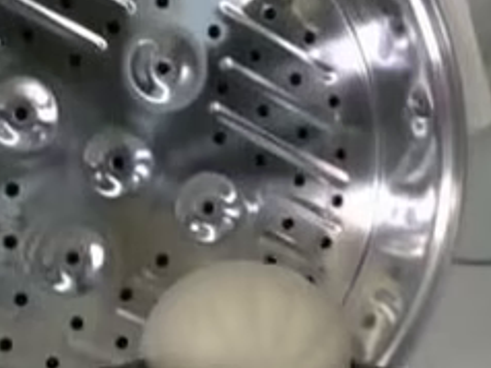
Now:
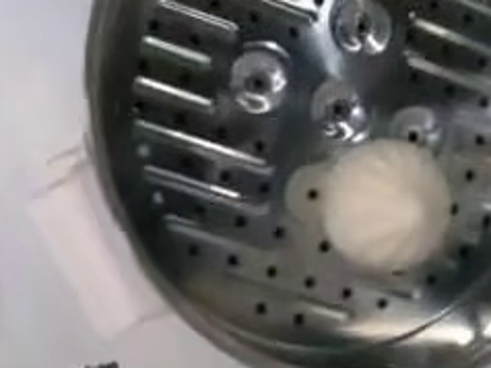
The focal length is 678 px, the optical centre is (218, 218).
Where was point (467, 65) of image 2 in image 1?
[286, 133]
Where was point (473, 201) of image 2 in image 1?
hidden
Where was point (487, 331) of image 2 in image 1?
out of view
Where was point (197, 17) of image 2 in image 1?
out of view
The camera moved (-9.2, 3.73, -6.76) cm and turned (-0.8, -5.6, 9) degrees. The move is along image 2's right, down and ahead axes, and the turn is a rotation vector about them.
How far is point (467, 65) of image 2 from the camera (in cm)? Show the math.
Same point in image 1: (286, 133)
Lens distortion: small
Without the rotation = (286, 133) rotated by (0.8, 5.6, -9) degrees = (339, 107)
Parallax in x = 339 - 467 = -128 px
Pixels from centre = 339 - 218 = 121 px
Depth = (focal length * move right - pixels from centre * move ahead) / parallax = (678 * (-9.2) - 121 * (-6.76)) / (-128) = (-6237.6 - (-817.96)) / (-128) = -5419.64 / (-128) = 42.3 cm
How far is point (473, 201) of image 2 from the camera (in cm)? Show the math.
Same point in image 1: hidden, so can't triangulate
Depth ≈ 42.5 cm
